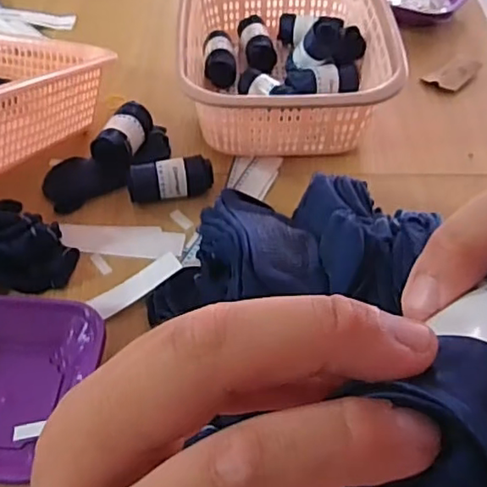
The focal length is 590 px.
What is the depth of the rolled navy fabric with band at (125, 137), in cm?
77.3
